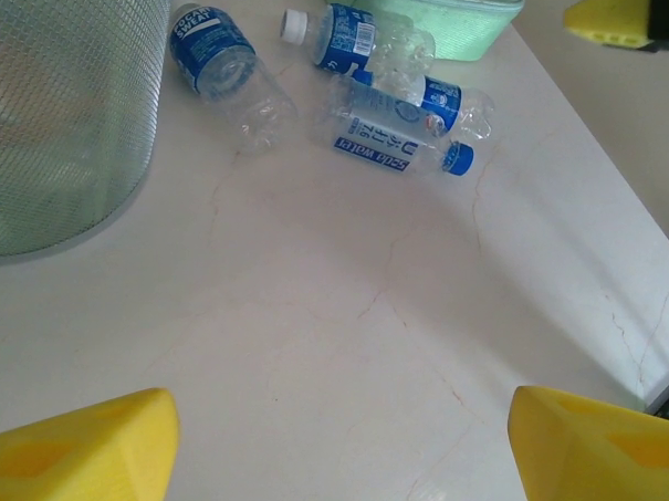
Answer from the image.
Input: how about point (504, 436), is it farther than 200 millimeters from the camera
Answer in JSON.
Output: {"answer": true}
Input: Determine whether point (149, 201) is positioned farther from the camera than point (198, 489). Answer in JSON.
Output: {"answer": true}
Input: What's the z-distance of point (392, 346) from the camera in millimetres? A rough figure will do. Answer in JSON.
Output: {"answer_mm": 370}
